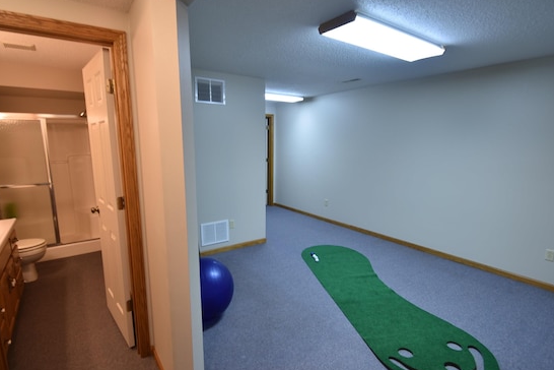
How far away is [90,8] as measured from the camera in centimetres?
154

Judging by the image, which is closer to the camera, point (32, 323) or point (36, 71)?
point (32, 323)

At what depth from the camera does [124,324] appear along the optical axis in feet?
6.52

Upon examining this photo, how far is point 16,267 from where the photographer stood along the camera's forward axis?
8.04ft

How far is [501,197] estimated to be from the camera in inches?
124

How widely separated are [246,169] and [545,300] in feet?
11.8

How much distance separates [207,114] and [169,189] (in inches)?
91.9

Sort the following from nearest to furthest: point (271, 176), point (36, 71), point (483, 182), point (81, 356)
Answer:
point (81, 356), point (36, 71), point (483, 182), point (271, 176)

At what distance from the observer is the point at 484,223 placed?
329 cm

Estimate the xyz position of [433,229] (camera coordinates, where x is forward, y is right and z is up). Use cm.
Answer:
(375, 215, -61)

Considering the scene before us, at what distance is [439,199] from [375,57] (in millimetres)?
2123

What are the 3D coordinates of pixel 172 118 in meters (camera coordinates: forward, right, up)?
(1.30, -0.52, 0.33)

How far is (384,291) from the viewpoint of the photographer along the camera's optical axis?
9.26 ft

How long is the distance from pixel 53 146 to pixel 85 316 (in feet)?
8.92

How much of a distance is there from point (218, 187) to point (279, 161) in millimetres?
2833

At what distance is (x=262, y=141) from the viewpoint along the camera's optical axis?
12.9 feet

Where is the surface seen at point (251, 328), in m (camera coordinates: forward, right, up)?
(2.23, -0.22, -1.21)

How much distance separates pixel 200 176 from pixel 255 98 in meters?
1.36

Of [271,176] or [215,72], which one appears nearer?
[215,72]

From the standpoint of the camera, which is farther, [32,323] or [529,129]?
[529,129]

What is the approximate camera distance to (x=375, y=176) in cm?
439

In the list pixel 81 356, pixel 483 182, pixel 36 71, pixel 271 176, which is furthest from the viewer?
pixel 271 176

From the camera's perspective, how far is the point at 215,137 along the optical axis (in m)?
3.56
